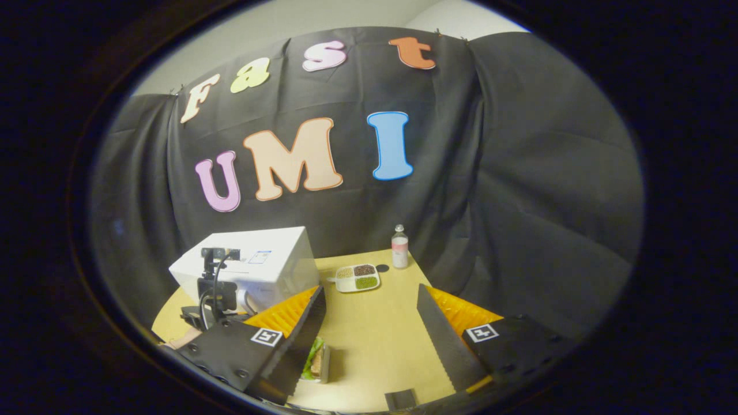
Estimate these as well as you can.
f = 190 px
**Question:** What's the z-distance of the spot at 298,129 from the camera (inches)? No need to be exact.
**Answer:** 23

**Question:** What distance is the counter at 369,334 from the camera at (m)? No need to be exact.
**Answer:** 0.38

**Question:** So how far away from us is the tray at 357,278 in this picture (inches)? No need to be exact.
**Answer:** 24

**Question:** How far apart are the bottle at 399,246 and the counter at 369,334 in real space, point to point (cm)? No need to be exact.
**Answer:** 35

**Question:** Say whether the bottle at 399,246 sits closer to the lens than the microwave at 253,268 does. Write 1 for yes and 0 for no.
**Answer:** 0

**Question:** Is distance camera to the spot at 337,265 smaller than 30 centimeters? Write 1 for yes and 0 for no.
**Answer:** 0

